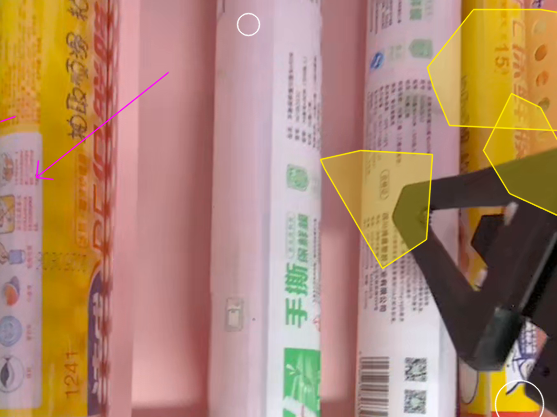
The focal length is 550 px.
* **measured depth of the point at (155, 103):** 26cm
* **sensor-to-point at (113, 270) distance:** 16cm
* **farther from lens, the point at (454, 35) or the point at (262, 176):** the point at (454, 35)
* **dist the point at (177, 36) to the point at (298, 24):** 6cm
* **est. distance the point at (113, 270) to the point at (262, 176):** 9cm
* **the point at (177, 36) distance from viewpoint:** 28cm
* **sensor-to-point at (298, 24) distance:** 26cm
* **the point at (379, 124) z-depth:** 28cm
